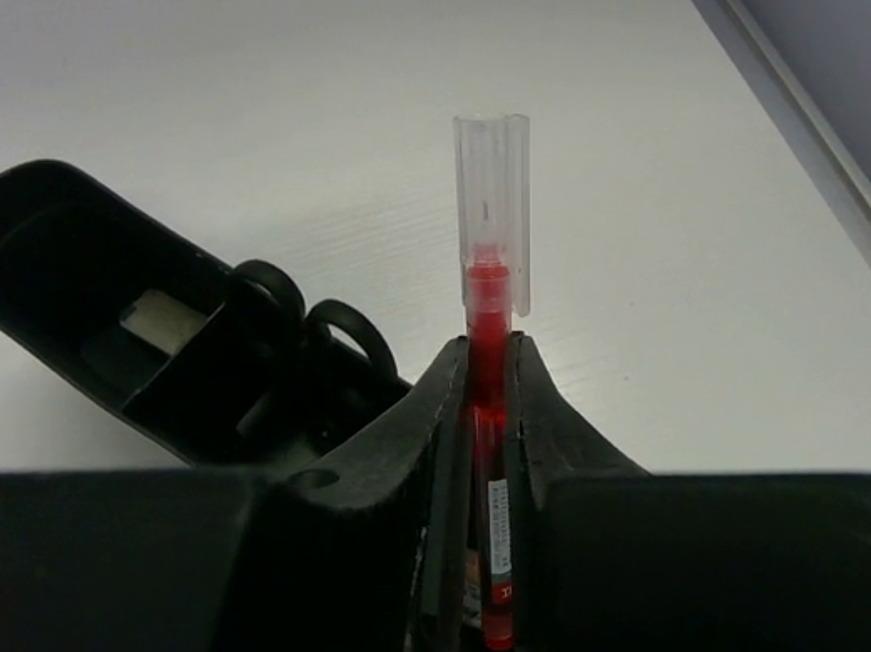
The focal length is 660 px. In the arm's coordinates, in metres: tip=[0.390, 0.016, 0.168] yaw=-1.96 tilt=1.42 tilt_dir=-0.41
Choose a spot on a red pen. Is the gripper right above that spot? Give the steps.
Red pen: at (490, 296)
Going straight down, the gripper lands at: (491, 354)
Gap right in the image ≈ -0.002 m
Gap up in the image ≈ 0.001 m
Image right, in the arm's axes = (cos(yaw), sin(yaw)) = (cos(-1.96), sin(-1.96)) = (-0.379, -0.925)
Image up, in the arm's axes = (-sin(yaw), cos(yaw)) = (0.925, -0.379)
Move = gap right × image right + gap up × image up = -0.002 × (-0.379, -0.925) + 0.001 × (0.925, -0.379) = (0.002, 0.001) m
New position = tip + move = (0.390, 0.016) + (0.002, 0.001) = (0.392, 0.017) m
Distance to move = √(0.002² + 0.001²) = 0.002 m
Lined up (within 0.02 m)? 0.002 < 0.02, so yes
